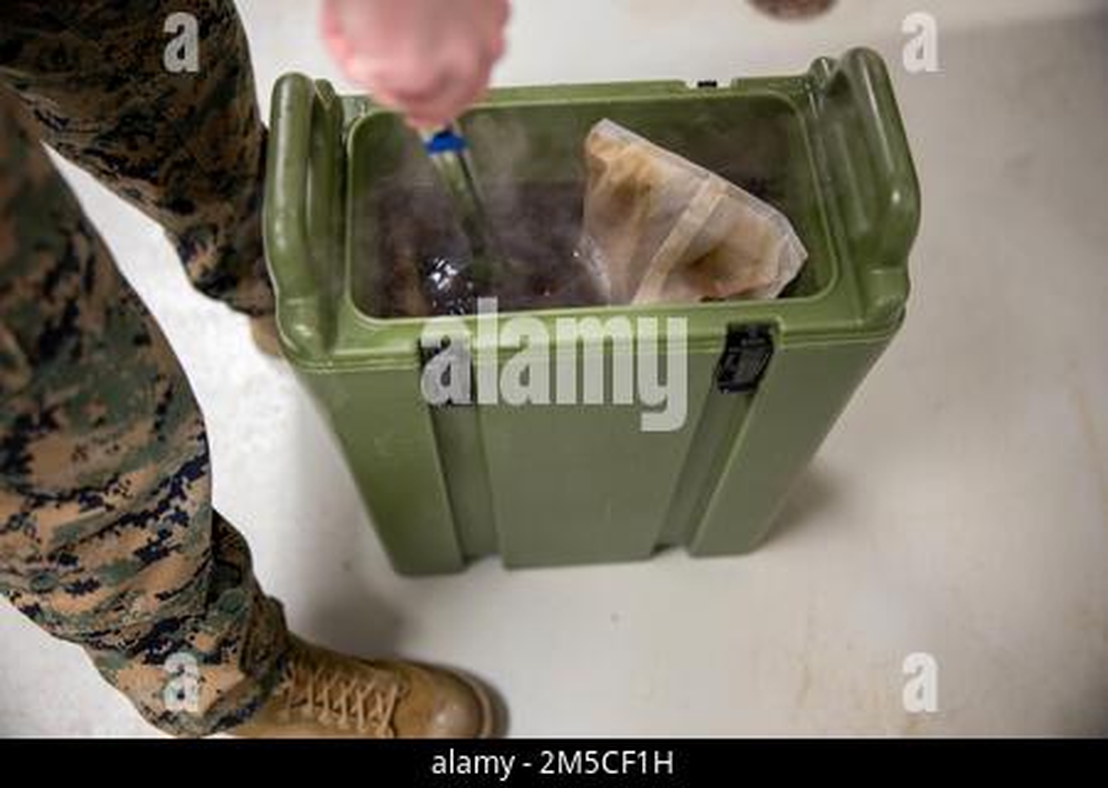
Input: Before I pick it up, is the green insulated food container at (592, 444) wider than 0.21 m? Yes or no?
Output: Yes.
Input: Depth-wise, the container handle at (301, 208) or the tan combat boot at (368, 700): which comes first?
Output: container handle
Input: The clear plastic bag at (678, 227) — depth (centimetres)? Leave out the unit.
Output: 108.7
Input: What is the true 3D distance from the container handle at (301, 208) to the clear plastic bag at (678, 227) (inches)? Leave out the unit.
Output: 10.5
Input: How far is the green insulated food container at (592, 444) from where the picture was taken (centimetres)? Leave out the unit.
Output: 114.9
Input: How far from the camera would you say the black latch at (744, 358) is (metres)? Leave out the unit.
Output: 1.051
